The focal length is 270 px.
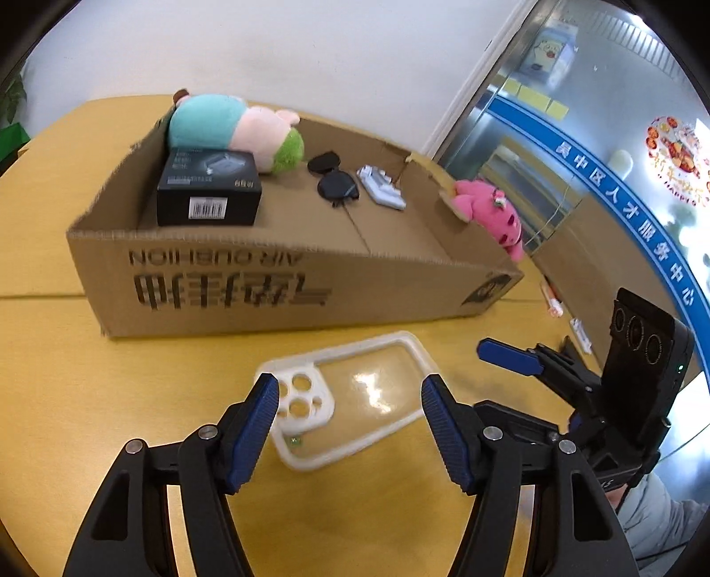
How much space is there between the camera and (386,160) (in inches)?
18.54

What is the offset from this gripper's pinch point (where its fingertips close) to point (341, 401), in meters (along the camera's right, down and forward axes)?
(-0.007, 0.035, 0.059)

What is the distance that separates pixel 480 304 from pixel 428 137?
949 millimetres

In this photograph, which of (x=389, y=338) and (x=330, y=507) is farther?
(x=389, y=338)

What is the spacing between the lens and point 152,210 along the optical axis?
206mm

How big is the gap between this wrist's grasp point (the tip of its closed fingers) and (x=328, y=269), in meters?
0.067

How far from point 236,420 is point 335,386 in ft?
0.395

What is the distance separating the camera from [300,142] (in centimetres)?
29.7

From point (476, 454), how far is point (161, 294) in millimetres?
162

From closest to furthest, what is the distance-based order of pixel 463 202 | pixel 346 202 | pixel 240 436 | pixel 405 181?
pixel 240 436 → pixel 346 202 → pixel 405 181 → pixel 463 202

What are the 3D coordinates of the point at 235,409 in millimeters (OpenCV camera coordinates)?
(-42, 37, 87)

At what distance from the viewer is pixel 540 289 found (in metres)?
0.595

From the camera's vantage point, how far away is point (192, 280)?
128 millimetres

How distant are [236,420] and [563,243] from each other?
0.952 metres

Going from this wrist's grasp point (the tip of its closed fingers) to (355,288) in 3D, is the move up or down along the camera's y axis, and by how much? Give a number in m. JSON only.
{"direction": "up", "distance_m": 0.047}

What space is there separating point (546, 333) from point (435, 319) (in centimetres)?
33.9

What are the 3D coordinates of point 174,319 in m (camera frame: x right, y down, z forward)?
(-0.111, 0.009, 0.145)

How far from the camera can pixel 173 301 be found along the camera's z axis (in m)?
0.133

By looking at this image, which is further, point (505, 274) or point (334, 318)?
point (505, 274)

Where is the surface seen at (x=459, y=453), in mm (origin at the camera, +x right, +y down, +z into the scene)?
(33, 45, 70)

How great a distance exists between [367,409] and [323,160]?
37.5 cm

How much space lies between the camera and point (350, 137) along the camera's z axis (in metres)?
0.414

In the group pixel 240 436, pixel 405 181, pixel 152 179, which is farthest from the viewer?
pixel 405 181

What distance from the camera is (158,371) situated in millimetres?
142

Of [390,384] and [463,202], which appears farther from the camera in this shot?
[463,202]

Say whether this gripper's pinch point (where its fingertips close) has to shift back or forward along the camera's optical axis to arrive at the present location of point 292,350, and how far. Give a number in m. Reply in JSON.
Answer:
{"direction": "forward", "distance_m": 0.068}

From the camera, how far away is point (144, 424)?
0.387 feet
